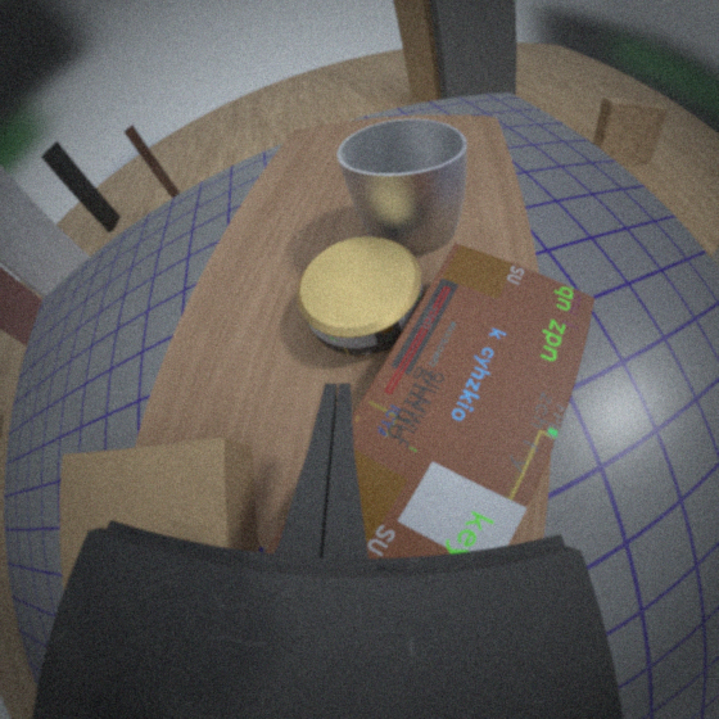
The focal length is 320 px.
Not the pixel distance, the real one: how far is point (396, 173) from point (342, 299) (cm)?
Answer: 9 cm
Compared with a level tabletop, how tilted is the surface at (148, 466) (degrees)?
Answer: 0°
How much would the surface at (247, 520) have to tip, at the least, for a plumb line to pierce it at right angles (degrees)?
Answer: 90°
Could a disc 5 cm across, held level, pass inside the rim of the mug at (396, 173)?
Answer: yes
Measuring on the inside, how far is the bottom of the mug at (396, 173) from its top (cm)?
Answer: 8 cm
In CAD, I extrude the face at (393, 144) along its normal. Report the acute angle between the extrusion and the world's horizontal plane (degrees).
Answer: 1°
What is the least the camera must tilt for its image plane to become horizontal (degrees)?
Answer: 28°
